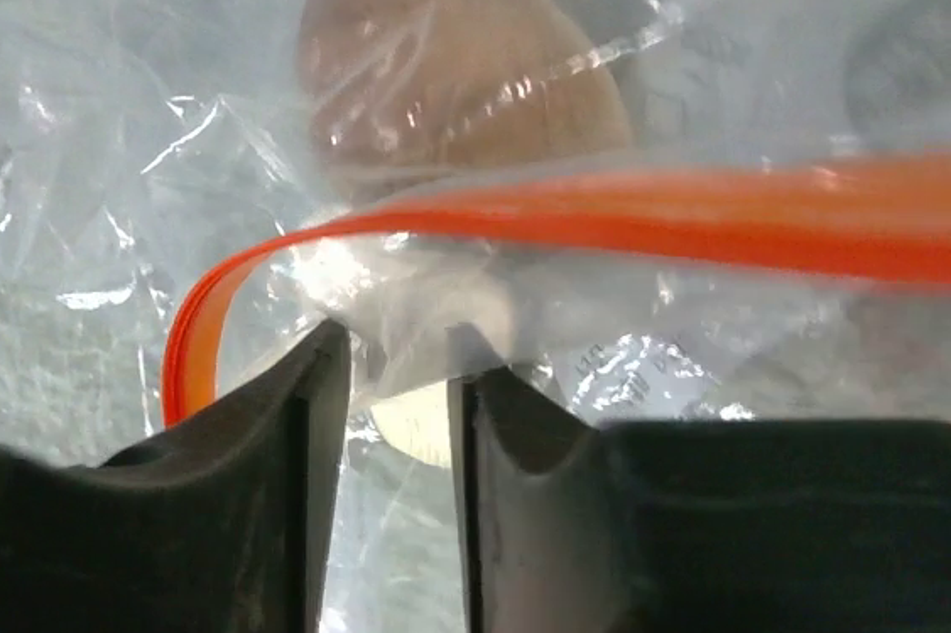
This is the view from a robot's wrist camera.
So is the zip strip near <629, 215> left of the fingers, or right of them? Right
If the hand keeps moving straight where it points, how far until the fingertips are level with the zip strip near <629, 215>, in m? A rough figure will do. About 0.01 metres
